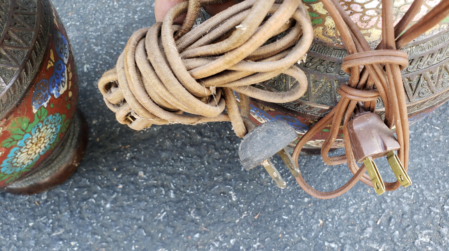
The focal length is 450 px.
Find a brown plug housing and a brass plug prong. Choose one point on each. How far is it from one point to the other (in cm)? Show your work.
Brown plug housing: at (370, 136), depth ~ 20.7 cm
Brass plug prong: at (374, 175), depth ~ 20.5 cm
Difference across the image ~ 1.8 cm
Depth difference = 20.7 - 20.5 = 0.2 cm
Straight-line distance = sqrt(difference across the image**2 + depth difference**2) = sqrt(1.8**2 + 0.2**2) = 1.8 cm
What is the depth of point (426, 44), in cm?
22.3
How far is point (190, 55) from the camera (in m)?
0.205
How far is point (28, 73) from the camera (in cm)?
25.9
